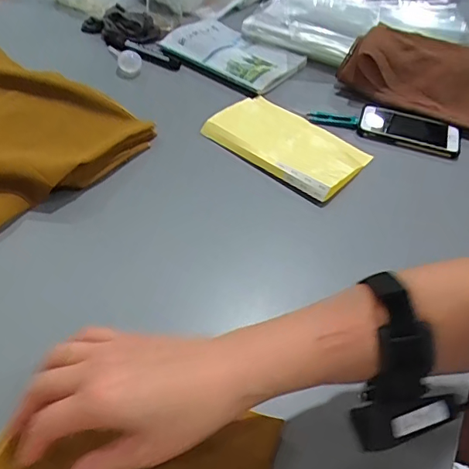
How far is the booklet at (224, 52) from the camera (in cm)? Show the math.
Edges: (170, 32), (286, 79)
Real size ≈ 19.5 cm
Size in the image = √((286 − 170)² + (79 − 32)²) = 125 px
Focal length ≈ 470 px
Distance from the camera = focal length × real size / size in the image = 470 × 19.5 / 125 = 73.3 cm
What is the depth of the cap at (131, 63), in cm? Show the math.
Edges: (117, 62), (142, 62)
Real size ≈ 3.7 cm
Size in the image = 142 − 117 = 25 px
Distance from the camera = focal length × real size / size in the image = 470 × 3.7 / 25 = 69.6 cm
